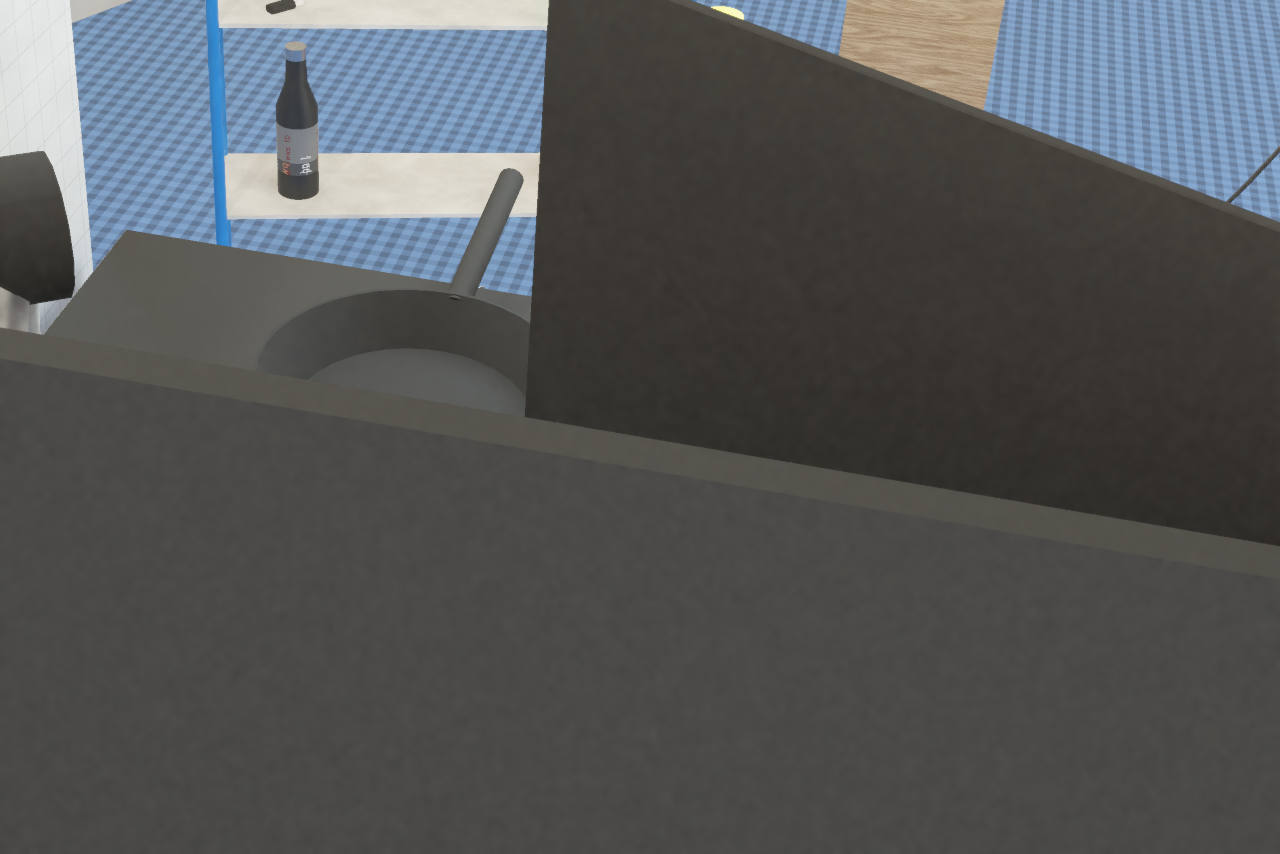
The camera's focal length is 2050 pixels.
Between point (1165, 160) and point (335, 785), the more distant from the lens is point (1165, 160).
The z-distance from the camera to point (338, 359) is 164 centimeters.
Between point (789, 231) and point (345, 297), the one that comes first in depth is point (789, 231).
